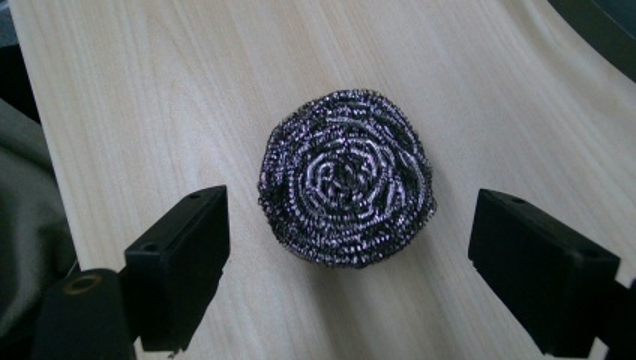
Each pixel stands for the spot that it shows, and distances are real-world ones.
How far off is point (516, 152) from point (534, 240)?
0.240 ft

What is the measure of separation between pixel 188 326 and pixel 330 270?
2.79 inches

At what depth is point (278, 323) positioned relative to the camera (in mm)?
132

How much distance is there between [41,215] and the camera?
0.239m

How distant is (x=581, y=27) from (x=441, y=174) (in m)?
0.083

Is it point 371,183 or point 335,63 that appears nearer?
point 371,183

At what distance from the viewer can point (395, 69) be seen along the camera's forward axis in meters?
0.142

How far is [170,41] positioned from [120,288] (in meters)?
0.136

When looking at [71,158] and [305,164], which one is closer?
[305,164]

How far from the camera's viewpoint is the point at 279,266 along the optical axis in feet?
0.445

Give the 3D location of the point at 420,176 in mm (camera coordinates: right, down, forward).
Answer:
(31, -1, 98)

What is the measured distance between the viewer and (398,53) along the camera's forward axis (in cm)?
14.3

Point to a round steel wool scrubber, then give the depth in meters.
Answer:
(347, 197), 0.097 meters

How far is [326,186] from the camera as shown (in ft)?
0.325

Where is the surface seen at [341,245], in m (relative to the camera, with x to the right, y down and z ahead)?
(0.007, 0.020, 0.099)

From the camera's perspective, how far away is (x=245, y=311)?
5.30 inches

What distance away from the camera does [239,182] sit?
0.468ft
